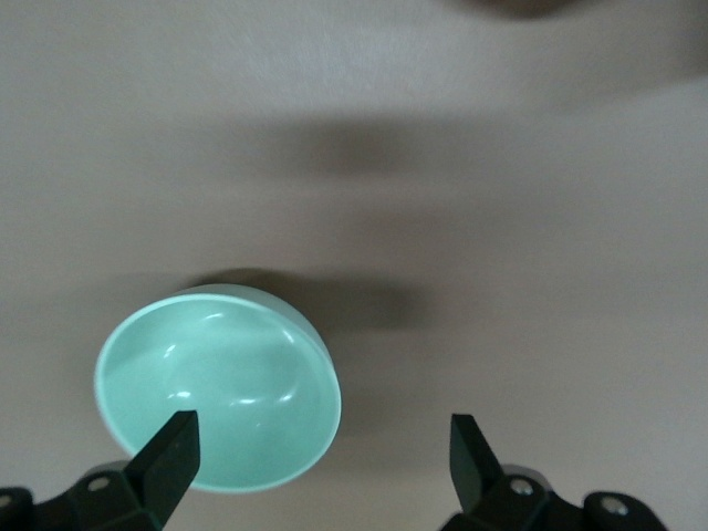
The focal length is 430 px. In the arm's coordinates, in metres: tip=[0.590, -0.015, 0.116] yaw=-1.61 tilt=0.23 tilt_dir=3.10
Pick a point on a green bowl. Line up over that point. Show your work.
Green bowl: pixel (225, 351)
Going straight down, the gripper lands at: (337, 298)
Gap right in the picture ≈ -0.073 m
Gap up in the picture ≈ -0.033 m
Picture right, in the arm's axes = (cos(yaw), sin(yaw)) = (cos(-1.61), sin(-1.61)) = (-0.039, -0.999)
Picture up, in the arm's axes = (-sin(yaw), cos(yaw)) = (0.999, -0.039)
Move = gap right × picture right + gap up × picture up = -0.073 × (-0.039, -0.999) + (-0.033) × (0.999, -0.039) = (-0.030, 0.074) m
New position = tip + move = (0.590, -0.015) + (-0.030, 0.074) = (0.560, 0.059) m
Length of the move = √((-0.030)² + 0.074²) = 0.080 m
Already lined up (within 0.02 m)? 0.080 ≥ 0.02, so no
